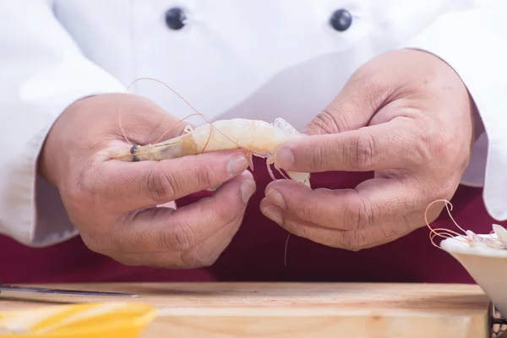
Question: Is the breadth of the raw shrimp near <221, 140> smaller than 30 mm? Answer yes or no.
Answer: Yes.

